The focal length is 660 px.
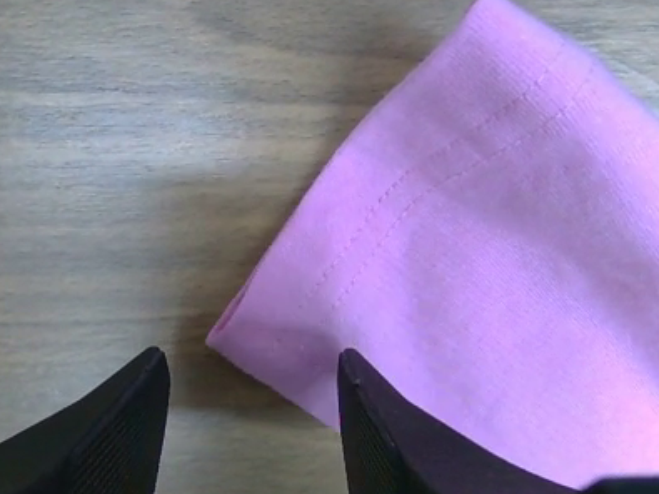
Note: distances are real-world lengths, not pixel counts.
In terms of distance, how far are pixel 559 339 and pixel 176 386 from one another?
92 mm

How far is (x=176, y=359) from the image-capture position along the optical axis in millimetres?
156

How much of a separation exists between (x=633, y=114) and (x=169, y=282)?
105 mm

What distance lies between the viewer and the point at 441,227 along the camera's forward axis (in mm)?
150

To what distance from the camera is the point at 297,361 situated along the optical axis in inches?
6.13

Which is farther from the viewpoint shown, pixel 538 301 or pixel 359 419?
pixel 538 301

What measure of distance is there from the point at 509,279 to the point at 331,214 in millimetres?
44

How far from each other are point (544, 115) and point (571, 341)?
5.4 centimetres

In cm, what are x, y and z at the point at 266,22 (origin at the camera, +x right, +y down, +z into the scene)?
(-1.4, -4.8, 14.2)

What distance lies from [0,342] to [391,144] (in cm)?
10.4

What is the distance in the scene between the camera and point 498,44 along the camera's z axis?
0.133 metres

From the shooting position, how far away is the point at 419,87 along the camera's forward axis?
0.141 m

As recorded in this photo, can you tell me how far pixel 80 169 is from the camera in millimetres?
145

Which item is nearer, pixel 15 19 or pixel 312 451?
pixel 15 19

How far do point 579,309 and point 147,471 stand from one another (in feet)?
0.337

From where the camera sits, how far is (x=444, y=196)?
14.8 centimetres

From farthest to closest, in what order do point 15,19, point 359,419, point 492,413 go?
point 492,413 > point 15,19 > point 359,419

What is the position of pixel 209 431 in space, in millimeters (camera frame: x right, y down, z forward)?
(-30, 46, 160)

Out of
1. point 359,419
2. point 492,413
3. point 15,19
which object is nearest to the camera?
point 359,419

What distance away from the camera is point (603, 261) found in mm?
149

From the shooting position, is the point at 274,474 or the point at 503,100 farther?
the point at 274,474

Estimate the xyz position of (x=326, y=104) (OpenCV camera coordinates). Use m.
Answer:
(-0.001, -0.031, 0.146)

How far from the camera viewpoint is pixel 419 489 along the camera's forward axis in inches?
2.76
